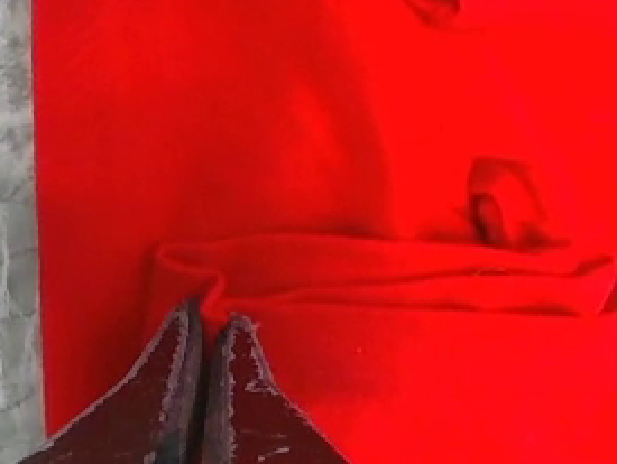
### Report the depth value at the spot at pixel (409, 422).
17.6 cm.

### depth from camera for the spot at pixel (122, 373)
15.3 cm.

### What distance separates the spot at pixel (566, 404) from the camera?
19.1 cm.

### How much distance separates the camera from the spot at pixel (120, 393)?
10.4 cm.

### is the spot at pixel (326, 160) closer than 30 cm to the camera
Yep.

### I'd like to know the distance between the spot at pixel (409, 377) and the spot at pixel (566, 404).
4.1 cm.

